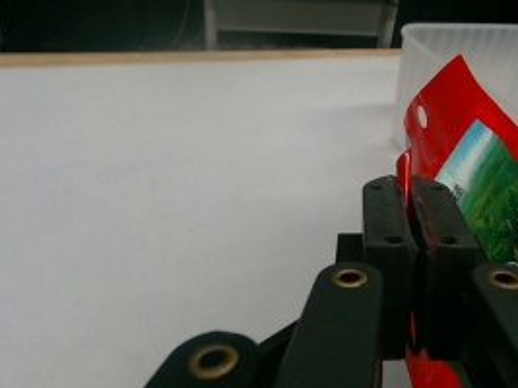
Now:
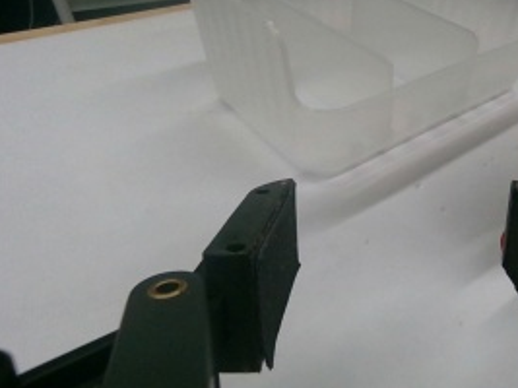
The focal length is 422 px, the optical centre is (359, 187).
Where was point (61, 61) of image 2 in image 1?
[265, 81]
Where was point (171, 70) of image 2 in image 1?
[349, 106]
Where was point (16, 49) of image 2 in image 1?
[232, 65]
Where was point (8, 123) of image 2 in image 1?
[233, 123]
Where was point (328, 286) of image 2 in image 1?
hidden
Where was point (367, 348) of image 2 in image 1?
out of view
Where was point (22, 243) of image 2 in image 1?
[253, 220]
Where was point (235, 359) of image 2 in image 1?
on the gripper
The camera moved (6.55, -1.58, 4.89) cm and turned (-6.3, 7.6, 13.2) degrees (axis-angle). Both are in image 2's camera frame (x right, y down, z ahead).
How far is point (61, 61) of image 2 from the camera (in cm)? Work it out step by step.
In image 1: (265, 81)
Lens distortion: small
Without the rotation = (265, 81) rotated by (6.3, -7.6, -13.2) degrees = (171, 58)
Disparity in x = 171 − 61 = 110 px
Pixels from centre = 171 − 359 = -188 px
Depth = (focal length × move right − pixels from centre × move ahead) ÷ disparity = (422 × 6.55 − (-188) × 4.89) ÷ 110 = (2764.1 − (-919.32)) ÷ 110 = 3683.42 ÷ 110 = 33.5 cm
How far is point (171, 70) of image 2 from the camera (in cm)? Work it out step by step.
In image 1: (349, 106)
Lens distortion: small
Without the rotation = (349, 106) rotated by (6.3, -7.6, -13.2) degrees = (267, 67)
Disparity in x = 267 − 171 = 96 px
Pixels from centre = 267 − 359 = -92 px
Depth = (focal length × move right − pixels from centre × move ahead) ÷ disparity = (422 × 6.55 − (-92) × 4.89) ÷ 96 = (2764.1 − (-449.88)) ÷ 96 = 3213.98 ÷ 96 = 33.5 cm
